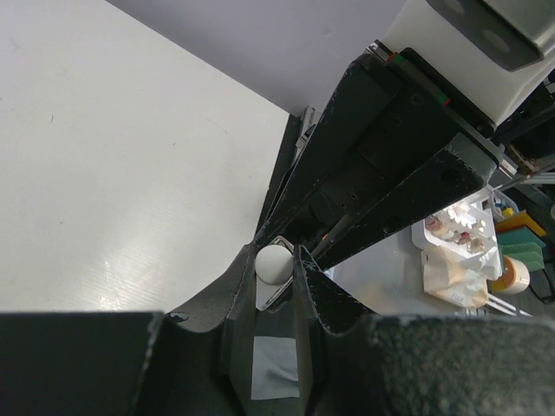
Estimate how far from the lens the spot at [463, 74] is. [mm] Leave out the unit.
132
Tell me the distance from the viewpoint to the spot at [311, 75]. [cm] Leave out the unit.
71.7
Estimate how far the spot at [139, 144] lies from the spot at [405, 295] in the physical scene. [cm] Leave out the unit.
57.8
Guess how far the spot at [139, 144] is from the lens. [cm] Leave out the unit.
53.4
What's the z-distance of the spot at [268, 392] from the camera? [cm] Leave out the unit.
46.2
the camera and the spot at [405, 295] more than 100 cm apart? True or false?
false
